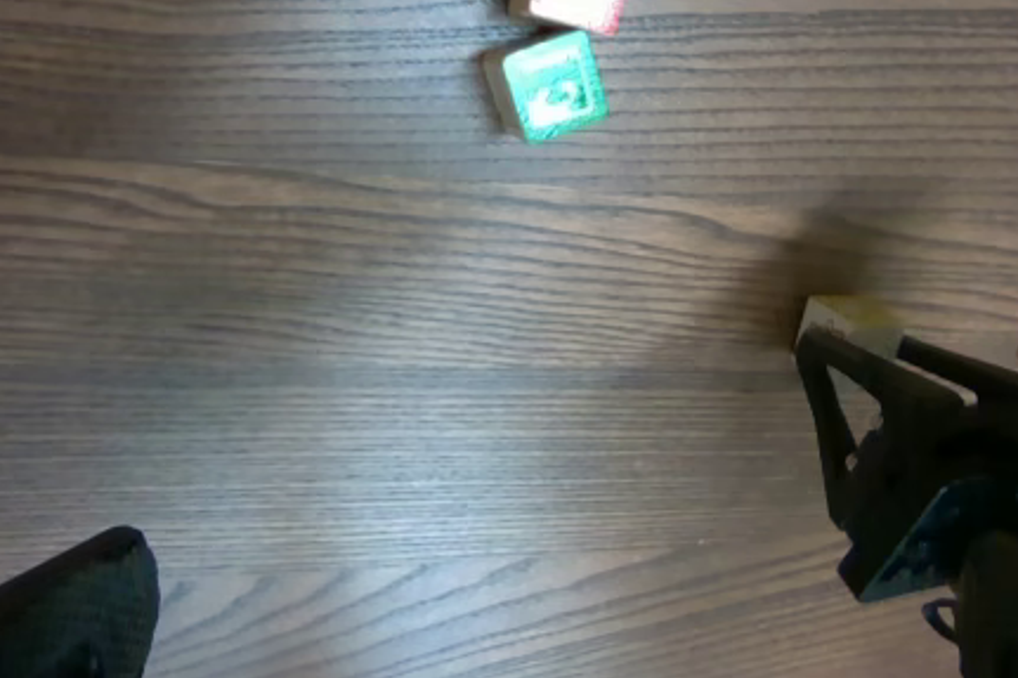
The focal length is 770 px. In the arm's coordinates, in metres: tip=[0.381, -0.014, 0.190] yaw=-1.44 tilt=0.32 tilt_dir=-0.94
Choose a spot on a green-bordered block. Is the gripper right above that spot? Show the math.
Green-bordered block: at (539, 76)
Where the gripper would land: (388, 234)
Offset right in the picture ≈ 0.047 m
Offset up in the picture ≈ 0.055 m
Picture right, in the arm's axes = (cos(yaw), sin(yaw)) = (cos(-1.44), sin(-1.44)) = (0.130, -0.991)
Picture up, in the arm's axes = (-sin(yaw), cos(yaw)) = (0.991, 0.130)
Move = offset right * picture right + offset up * picture up = 0.047 * (0.130, -0.991) + 0.055 * (0.991, 0.130) = (0.061, -0.039) m
Goal = tip + move = (0.381, -0.014) + (0.061, -0.039) = (0.442, -0.053) m
Length of the move = sqrt(0.061^2 + (-0.039)^2) = 0.072 m
Lined up (within 0.02 m)? 0.072 >= 0.02, so no
